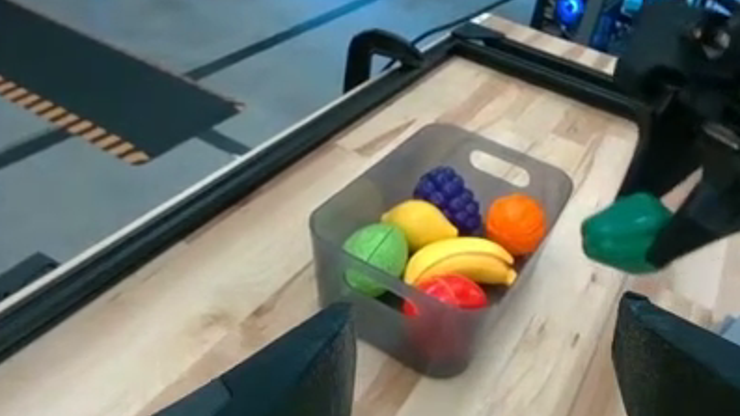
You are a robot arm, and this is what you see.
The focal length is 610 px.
range offset the spot at pixel (246, 49) behind the spot at pixel (123, 346) = 8 ft
the spot at pixel (209, 8) depth from viewpoint = 10 ft
the spot at pixel (258, 13) range from camera = 10 ft
estimated 3D distance, the spot at pixel (209, 8) to the tupperware at (384, 312) = 10 ft
nearer of the spot at pixel (140, 17) and the tupperware at (384, 312) = The tupperware at (384, 312)
